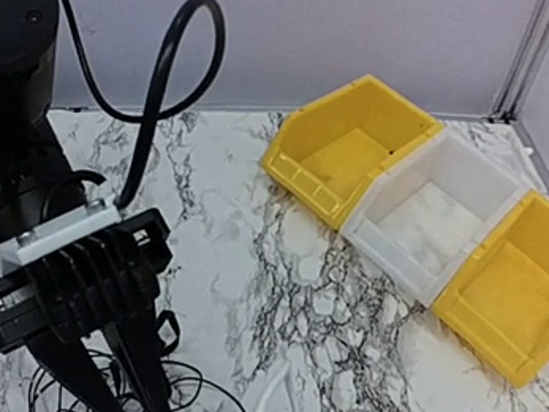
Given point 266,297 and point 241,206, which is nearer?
point 266,297

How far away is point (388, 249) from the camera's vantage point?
0.526m

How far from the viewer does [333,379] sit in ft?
1.550

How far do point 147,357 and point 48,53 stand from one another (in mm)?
134

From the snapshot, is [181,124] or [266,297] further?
[181,124]

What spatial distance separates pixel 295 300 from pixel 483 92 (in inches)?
19.78

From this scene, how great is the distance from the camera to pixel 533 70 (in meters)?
0.746

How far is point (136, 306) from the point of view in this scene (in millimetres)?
220

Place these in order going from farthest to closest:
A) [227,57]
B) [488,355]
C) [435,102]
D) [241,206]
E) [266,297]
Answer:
1. [435,102]
2. [227,57]
3. [241,206]
4. [266,297]
5. [488,355]

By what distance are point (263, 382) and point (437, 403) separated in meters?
0.162

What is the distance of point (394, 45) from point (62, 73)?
18.31 inches

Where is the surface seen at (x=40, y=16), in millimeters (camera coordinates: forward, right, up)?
(186, -88, 72)

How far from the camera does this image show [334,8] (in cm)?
68.6

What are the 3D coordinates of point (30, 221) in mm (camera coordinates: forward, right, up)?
(223, -107, -6)

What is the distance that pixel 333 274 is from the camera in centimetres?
55.0

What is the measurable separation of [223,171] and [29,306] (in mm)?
436

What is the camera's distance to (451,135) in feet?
1.964

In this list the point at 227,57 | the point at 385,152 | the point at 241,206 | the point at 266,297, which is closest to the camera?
the point at 266,297

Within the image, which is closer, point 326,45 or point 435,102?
point 326,45

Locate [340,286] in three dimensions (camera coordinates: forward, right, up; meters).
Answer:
(0.541, 0.067, -0.080)

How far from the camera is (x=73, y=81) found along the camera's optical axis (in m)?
0.715

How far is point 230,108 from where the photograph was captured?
727 millimetres

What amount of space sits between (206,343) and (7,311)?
297mm
